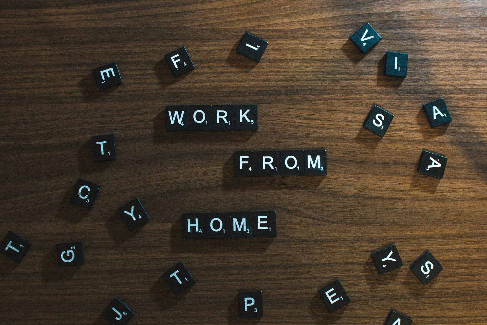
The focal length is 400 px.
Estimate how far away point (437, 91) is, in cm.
30.7
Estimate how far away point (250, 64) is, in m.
0.304
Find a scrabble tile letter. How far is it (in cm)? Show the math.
Position in the image: (178, 278)
Edge pixels: (170, 268), (186, 289)
Size in the image = sqrt((186 - 170)^2 + (289 - 268)^2) = 26 px
Actual size ≈ 1.9 cm
Distance from the camera = focal length * actual size / size in the image = 400 * 1.9 / 26 = 29.2 cm
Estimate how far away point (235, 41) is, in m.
0.304
